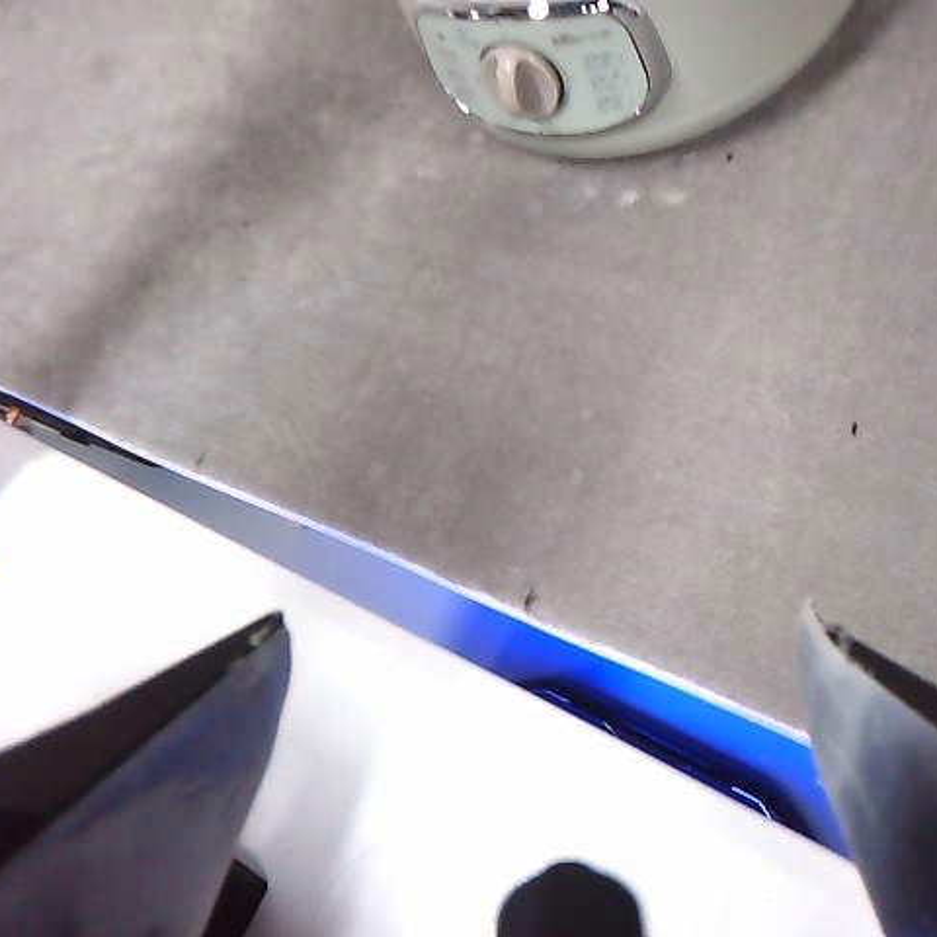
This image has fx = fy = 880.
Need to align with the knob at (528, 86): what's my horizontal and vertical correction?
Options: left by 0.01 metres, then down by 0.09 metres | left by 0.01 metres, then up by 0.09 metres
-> left by 0.01 metres, then up by 0.09 metres
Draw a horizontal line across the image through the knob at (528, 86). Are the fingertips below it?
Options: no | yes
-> yes
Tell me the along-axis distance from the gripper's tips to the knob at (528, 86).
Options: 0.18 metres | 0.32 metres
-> 0.32 metres
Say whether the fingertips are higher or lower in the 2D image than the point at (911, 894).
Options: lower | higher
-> higher
